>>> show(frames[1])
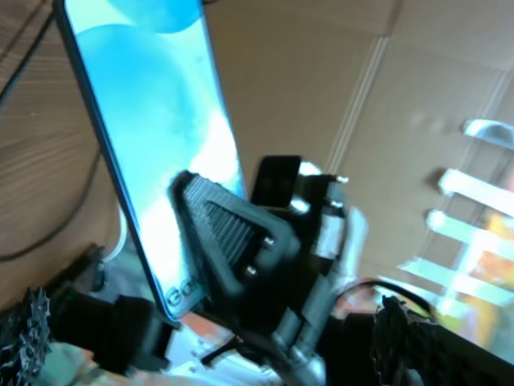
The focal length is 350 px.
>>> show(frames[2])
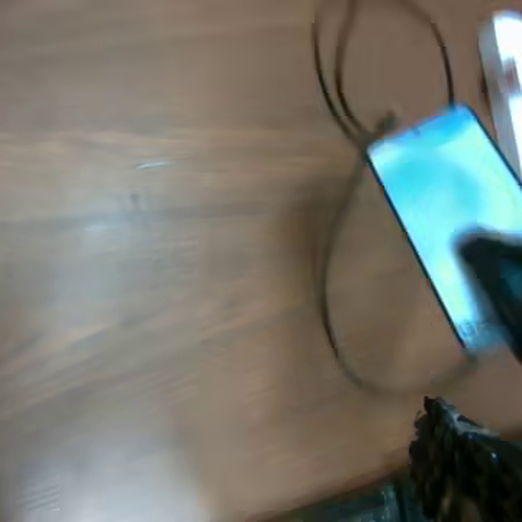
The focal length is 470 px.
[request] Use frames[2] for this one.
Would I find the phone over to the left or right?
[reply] right
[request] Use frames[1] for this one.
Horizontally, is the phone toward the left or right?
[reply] left
